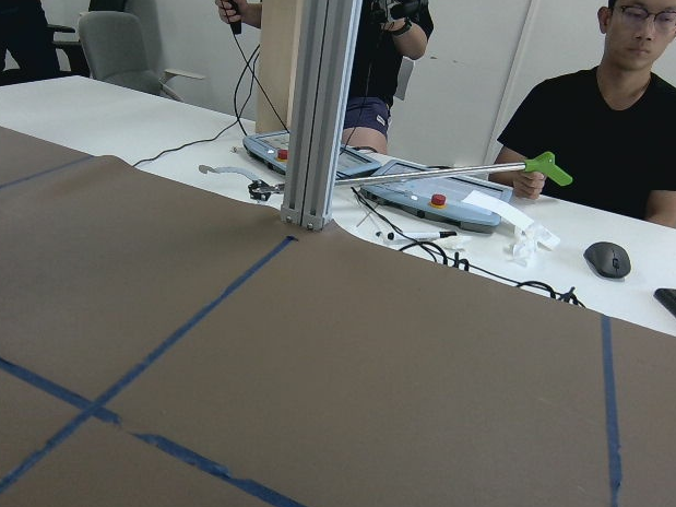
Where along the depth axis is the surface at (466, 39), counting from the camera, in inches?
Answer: It's 89.6in away.
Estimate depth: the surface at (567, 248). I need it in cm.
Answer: It's about 100.8cm away.
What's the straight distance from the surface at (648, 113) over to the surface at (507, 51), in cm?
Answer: 108.5cm
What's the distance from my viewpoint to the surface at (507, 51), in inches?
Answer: 88.3in or so.
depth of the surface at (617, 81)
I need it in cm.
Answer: Close to 130.5cm.
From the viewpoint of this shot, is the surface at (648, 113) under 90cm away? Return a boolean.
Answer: false
